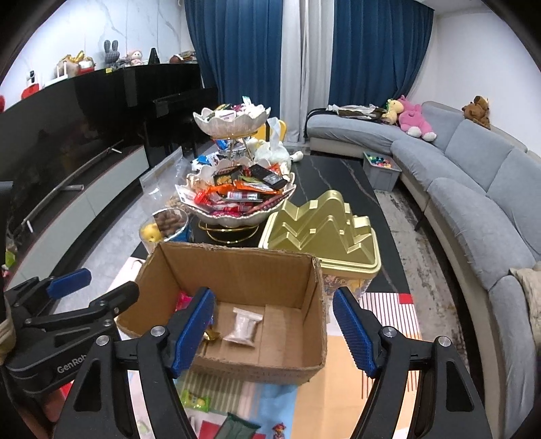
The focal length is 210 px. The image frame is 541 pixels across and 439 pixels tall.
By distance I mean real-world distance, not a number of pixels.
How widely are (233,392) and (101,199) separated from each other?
1384 mm

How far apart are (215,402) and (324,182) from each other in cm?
72.0

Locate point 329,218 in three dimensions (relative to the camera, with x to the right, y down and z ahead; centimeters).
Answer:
(8.1, -2.1, 29.9)

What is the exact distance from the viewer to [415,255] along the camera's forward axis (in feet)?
3.23

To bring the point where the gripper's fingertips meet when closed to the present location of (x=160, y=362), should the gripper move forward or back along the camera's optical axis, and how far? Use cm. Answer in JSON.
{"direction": "back", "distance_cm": 7.5}

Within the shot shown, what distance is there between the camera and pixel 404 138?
141.4 centimetres

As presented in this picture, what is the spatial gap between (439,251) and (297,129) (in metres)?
2.00

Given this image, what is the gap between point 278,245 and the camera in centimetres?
32.7

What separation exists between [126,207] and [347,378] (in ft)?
5.72

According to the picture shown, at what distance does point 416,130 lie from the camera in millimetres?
1480

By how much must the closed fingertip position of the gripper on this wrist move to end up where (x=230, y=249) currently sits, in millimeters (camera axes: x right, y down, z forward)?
(-60, -13, 147)

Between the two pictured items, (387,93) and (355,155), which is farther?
(387,93)

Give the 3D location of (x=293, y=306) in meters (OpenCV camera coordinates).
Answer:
(0.035, 0.131, 0.353)

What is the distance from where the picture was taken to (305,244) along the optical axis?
32.0cm

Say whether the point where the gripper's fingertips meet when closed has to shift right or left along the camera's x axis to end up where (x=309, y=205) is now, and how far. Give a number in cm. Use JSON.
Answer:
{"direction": "right", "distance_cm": 5.4}

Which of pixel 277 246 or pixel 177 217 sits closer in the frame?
pixel 277 246

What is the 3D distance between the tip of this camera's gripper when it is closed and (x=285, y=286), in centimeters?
18.9

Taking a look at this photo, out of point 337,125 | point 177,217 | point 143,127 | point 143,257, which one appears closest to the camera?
point 177,217

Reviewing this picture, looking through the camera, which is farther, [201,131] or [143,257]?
[201,131]

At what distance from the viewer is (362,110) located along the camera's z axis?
165.8 cm

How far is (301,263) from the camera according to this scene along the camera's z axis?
0.28 m

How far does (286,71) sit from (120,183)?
79.09 inches

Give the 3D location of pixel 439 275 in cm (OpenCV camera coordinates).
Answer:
(90.7, 23.7, 86.2)

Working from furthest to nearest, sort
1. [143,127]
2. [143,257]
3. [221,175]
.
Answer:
[143,127] > [221,175] > [143,257]

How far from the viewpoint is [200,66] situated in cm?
188.1

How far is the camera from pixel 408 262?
949mm

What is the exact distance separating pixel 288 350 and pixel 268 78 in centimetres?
248.0
